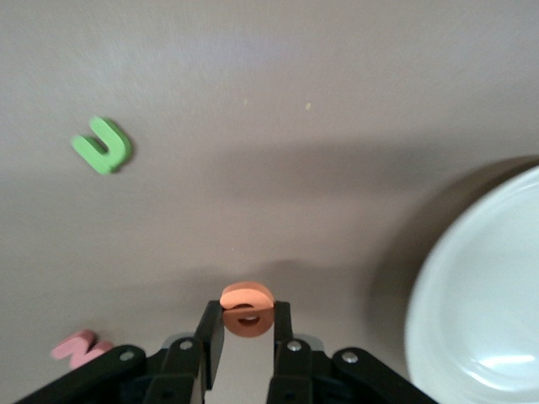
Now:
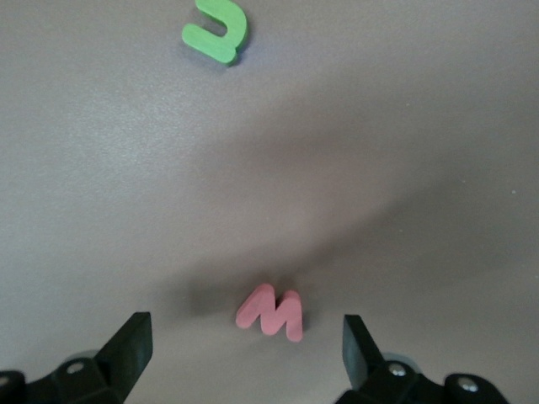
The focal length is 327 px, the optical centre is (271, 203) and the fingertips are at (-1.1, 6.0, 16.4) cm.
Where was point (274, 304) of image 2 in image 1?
[86, 350]
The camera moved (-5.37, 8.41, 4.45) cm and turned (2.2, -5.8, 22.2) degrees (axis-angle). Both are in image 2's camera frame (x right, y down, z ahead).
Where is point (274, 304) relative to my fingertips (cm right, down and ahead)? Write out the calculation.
In image 1: (86, 350)
Lens distortion: small
With the camera's turn undone = (86, 350) rotated by (-2.2, 5.8, -22.2) degrees = (192, 411)
Parallax in y = 411 - 304 = 107 px
Pixels from centre = 411 - 203 = 208 px
Depth = (focal length * move down - pixels from centre * move ahead) / parallax = (327 * 8.41 - 208 * 4.45) / 107 = (2750.07 - 925.6) / 107 = 1824.47 / 107 = 17.1 cm
Right of the camera = (x - centre x) * depth / focal length = (274 - 271) * 17.1 / 327 = 0.2 cm
Down from the camera = (y - centre y) * depth / focal length = (304 - 203) * 17.1 / 327 = 5.3 cm
From the fingertips = (right, down, depth) - fingertips = (0.2, 5.3, 17.1) - (-1.1, 6.0, 16.4) = (1.3, -0.7, 0.7) cm
If I closed now, would that point be between the fingertips? maybe
